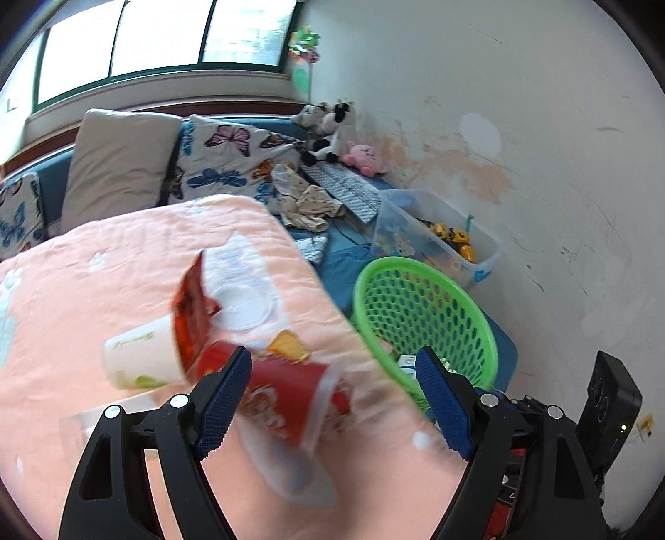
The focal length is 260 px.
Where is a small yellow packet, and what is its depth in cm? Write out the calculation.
Position in the image: (286, 344)
Edges: (274, 338), (309, 356)
Apparent span = √((309 - 274)² + (356 - 338)²) = 39 px
Real span ≈ 4.3 cm
Depth = focal length · real span / apparent span = 260 · 4.3 / 39 = 28.7 cm
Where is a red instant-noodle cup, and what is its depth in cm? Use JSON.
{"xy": [290, 394], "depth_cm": 17.0}
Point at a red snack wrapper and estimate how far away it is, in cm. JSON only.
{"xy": [193, 316], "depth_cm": 20.2}
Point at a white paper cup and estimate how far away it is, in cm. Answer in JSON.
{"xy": [141, 362], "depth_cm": 16.9}
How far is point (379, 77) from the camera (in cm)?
95.0
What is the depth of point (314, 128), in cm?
118.3
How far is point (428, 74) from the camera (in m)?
0.76
